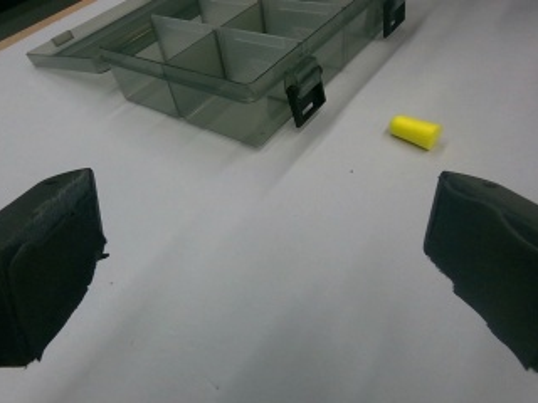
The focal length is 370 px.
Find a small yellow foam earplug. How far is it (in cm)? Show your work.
Pixel: (421, 131)
Edges: (391, 126), (438, 138)
Apparent size = sqrt((438 - 391)^2 + (138 - 126)^2) = 49 px
Real size ≈ 2.3 cm
Distance = focal length * real size / apparent size = 370 * 2.3 / 49 = 17.4 cm
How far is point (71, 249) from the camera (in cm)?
8.1
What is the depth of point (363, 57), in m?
0.257
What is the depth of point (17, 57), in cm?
36.5
